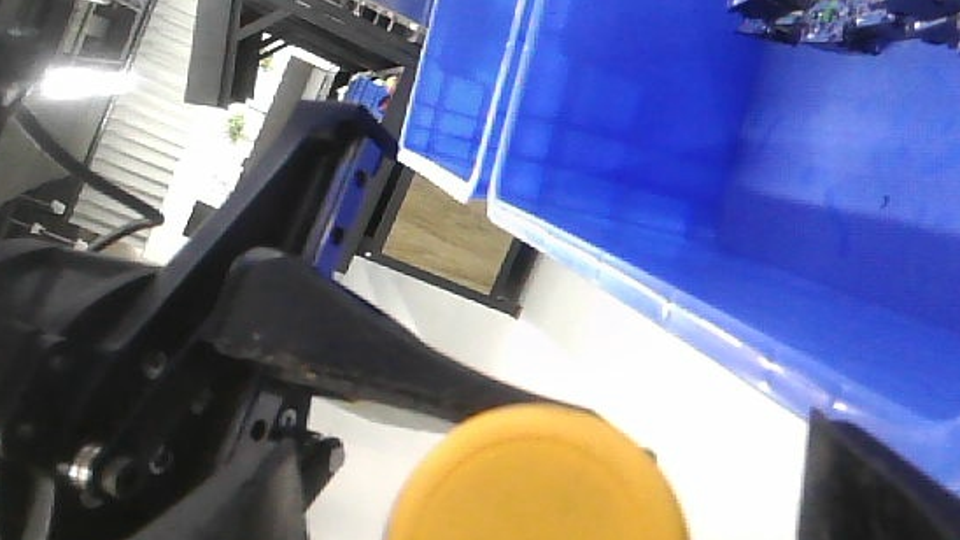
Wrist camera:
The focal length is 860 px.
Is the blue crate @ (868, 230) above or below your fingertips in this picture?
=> In the picture, the blue crate @ (868, 230) is above the fingertips.
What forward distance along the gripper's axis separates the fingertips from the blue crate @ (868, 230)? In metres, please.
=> Approx. 0.330 metres.
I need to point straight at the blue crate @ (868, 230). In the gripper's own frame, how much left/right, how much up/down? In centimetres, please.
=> The gripper should go 16.8 centimetres right and 7.3 centimetres down.
